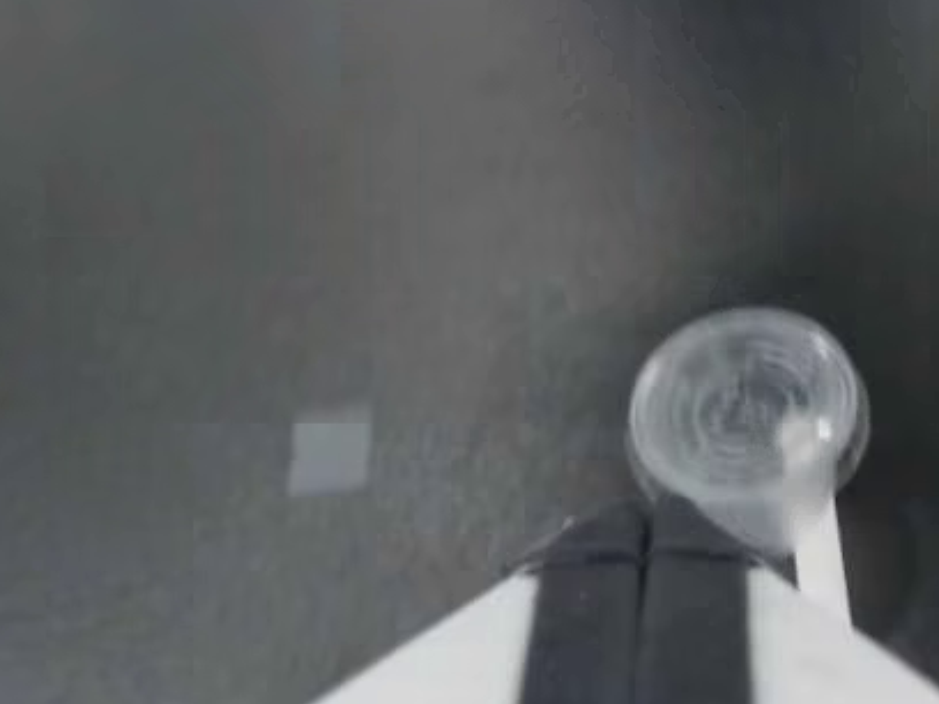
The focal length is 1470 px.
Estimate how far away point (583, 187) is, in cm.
36.9
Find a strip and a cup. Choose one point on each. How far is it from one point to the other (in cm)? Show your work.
Strip: pixel (818, 557), depth ≈ 29.6 cm
Cup: pixel (746, 417), depth ≈ 28.2 cm
Offset across the image ≈ 3.1 cm
Depth offset = 29.6 - 28.2 = 1.4 cm
Distance = √(offset across the image² + depth offset²) = √(3.1² + 1.4²) = 3.4 cm
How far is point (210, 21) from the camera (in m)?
0.436
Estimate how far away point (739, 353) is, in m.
0.287
